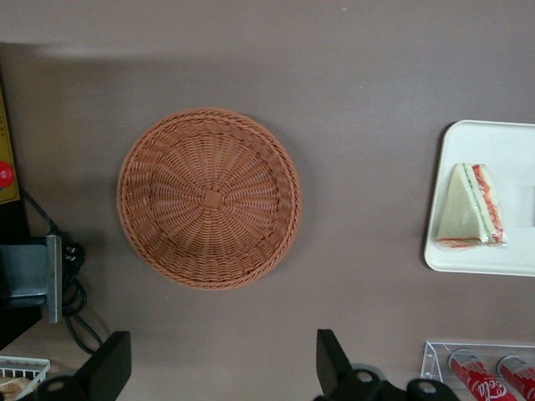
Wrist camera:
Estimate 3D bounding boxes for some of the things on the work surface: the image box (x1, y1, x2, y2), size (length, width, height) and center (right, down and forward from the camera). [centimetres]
round wicker basket: [118, 109, 301, 290]; [28.2, 28.1, 5.9]; [-9.2, 0.0, 53.7] cm

